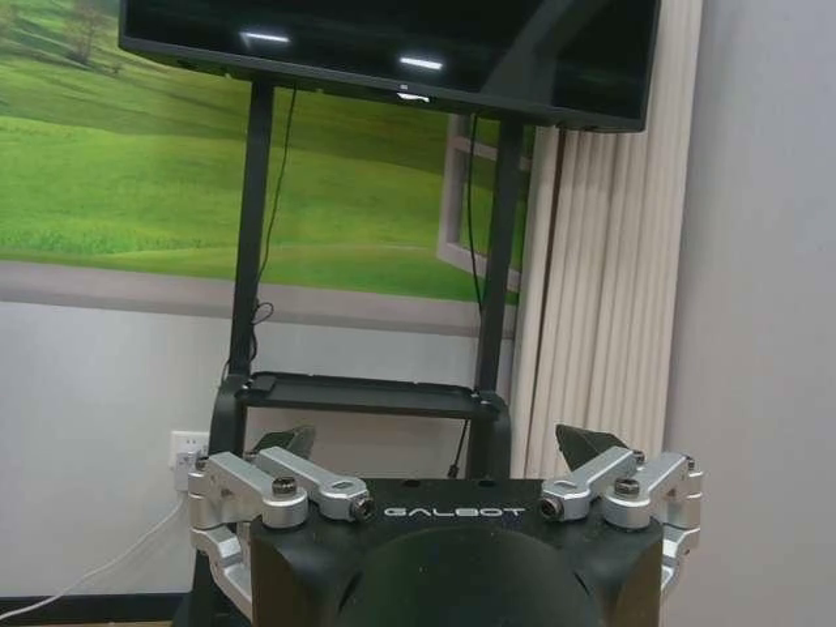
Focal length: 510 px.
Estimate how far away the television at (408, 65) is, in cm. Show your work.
True span ≈ 87.9 cm
Edges: (182, 65), (651, 65)
Apparent span = 651 - 182 = 469 px
Distance = focal length × true span / apparent span = 510 × 87.9 / 469 = 95.6 cm
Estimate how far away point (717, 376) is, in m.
1.080
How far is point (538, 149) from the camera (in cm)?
115.5
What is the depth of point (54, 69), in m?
1.023
